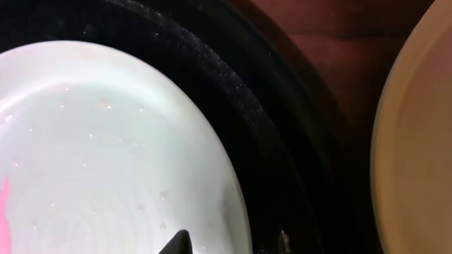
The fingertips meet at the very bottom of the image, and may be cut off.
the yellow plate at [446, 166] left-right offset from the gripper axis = 8.5 cm to the right
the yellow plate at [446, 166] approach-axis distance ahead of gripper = 2.4 cm
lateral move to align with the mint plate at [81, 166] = 7.1 cm to the left
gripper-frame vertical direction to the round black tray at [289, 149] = up
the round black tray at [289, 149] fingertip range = 4.8 cm
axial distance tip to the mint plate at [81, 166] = 4.9 cm
